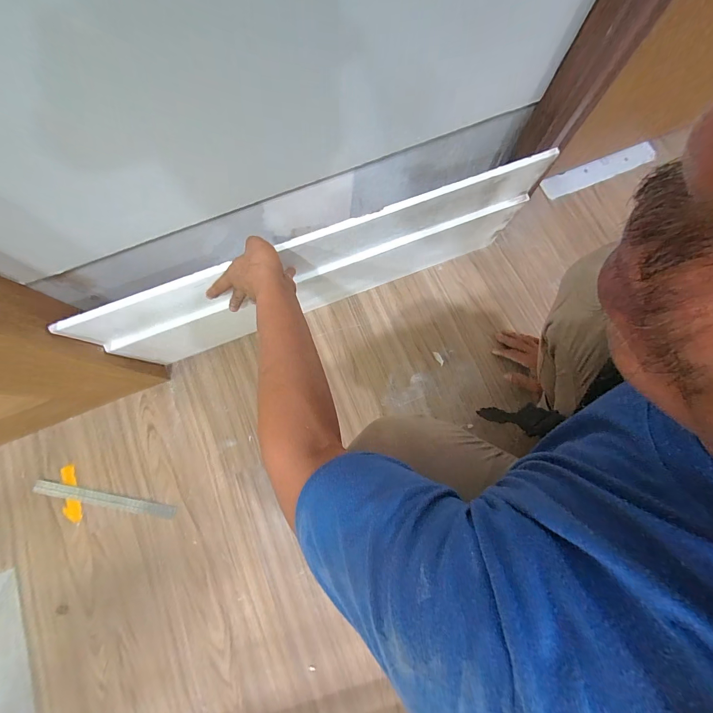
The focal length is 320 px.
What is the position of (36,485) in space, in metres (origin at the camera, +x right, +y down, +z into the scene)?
(-0.643, 0.259, 0.651)

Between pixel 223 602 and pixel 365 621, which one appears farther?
pixel 223 602

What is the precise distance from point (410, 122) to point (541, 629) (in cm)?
52.4

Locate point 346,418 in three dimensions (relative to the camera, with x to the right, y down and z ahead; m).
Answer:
(-0.021, 0.128, 0.671)

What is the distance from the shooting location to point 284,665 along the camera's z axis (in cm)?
58.1

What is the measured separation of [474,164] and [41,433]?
1006mm

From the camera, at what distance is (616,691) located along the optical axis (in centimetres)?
10.4

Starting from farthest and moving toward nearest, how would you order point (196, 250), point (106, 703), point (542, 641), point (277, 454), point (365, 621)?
1. point (106, 703)
2. point (196, 250)
3. point (277, 454)
4. point (365, 621)
5. point (542, 641)

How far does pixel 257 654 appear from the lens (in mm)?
587

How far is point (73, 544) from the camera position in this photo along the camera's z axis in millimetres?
625

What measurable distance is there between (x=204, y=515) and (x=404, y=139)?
29.41 inches

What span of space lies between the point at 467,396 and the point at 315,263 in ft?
1.315

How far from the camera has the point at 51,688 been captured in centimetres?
58.1

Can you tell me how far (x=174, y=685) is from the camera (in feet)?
1.891

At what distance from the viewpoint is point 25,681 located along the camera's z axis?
0.589 m

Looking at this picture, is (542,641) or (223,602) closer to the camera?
(542,641)

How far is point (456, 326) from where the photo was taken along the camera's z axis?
28.29 inches

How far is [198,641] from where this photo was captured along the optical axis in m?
0.591

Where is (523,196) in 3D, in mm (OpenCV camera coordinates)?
(301, -288, 584)

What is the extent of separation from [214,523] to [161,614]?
172 millimetres

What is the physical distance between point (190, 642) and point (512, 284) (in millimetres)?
954

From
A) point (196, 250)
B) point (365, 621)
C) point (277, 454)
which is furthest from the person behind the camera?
point (196, 250)

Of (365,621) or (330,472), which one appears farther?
(330,472)
